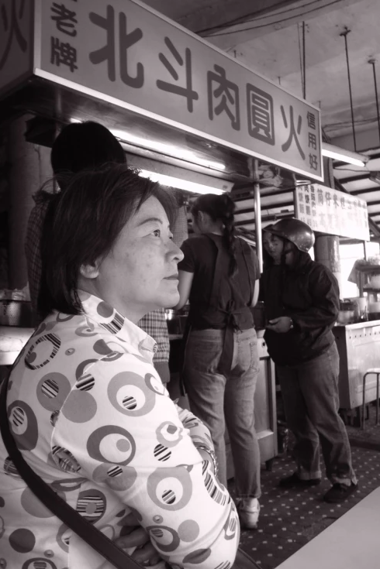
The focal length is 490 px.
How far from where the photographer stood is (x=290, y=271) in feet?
11.1

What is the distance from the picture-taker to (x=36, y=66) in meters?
2.25

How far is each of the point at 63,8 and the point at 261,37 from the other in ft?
13.0

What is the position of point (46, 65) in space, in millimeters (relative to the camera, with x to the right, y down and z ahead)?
(-678, -1034, 2287)

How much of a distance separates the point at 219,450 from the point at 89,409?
7.05ft

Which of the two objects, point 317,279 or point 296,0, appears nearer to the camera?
point 317,279

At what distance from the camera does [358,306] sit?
5.96 m

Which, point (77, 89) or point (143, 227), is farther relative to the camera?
point (77, 89)

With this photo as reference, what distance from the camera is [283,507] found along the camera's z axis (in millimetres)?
3047

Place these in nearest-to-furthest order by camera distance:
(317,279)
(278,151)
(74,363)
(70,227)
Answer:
(74,363) → (70,227) → (317,279) → (278,151)

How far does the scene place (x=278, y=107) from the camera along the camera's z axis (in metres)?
3.93

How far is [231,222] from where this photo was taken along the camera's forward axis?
2.84 metres

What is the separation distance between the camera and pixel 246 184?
4680 millimetres

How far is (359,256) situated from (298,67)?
42.2 ft

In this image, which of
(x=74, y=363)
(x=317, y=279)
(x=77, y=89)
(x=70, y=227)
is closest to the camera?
(x=74, y=363)

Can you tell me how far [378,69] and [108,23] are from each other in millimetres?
5466

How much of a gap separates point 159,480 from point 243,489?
223 cm

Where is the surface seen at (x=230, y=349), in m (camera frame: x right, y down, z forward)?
(0.23, 0.36, 2.74)

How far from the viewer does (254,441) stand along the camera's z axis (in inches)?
112

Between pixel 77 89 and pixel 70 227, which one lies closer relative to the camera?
pixel 70 227

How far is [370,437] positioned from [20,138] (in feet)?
13.6

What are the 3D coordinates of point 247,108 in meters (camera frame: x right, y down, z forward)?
(0.42, -1.30, 3.59)

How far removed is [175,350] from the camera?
3.10 metres
